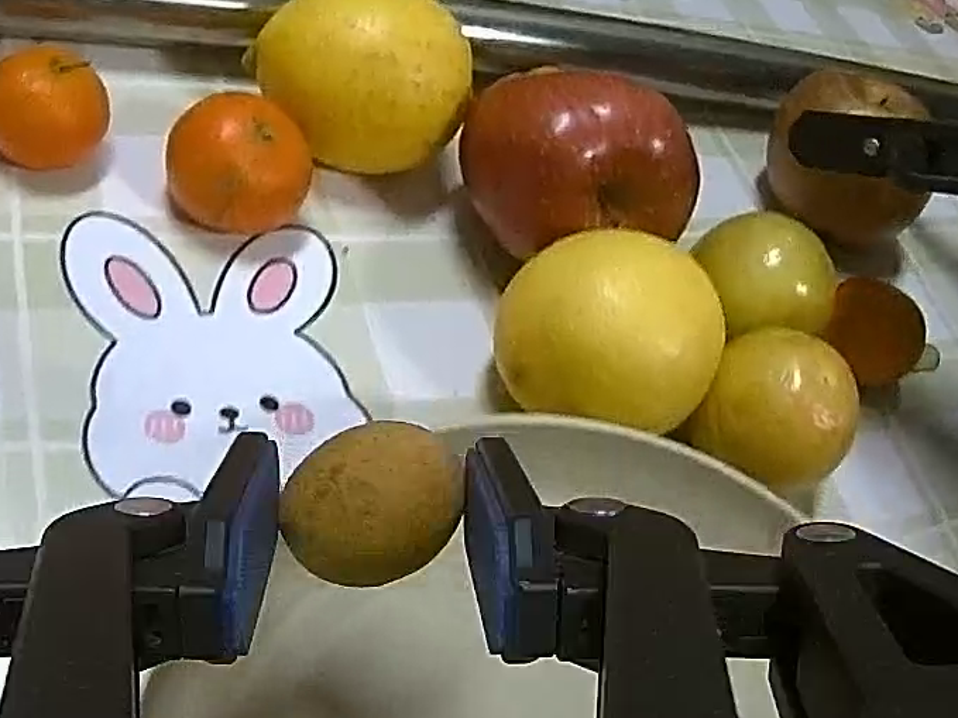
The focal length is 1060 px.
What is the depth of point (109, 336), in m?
0.246
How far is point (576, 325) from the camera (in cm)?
24.0
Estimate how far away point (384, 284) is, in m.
0.284
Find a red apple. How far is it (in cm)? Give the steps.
Position in the image: (579, 158)
Edge pixels: (462, 174), (691, 143)
Span in pixels = sqrt((691 - 462)^2 + (174 - 143)^2) = 231 px
Real span: about 6.4 cm
Depth = focal length * real span / span in pixels = 1060 * 6.4 / 231 = 29.4 cm
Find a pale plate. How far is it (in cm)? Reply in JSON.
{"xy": [646, 459], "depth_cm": 23.6}
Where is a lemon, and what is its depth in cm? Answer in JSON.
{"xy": [367, 74], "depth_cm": 28.0}
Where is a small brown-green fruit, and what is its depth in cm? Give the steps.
Position in the image: (374, 504)
Edge pixels: (372, 421), (372, 587)
Span in pixels = 587 - 421 = 166 px
Real span: about 2.3 cm
Depth = focal length * real span / span in pixels = 1060 * 2.3 / 166 = 14.7 cm
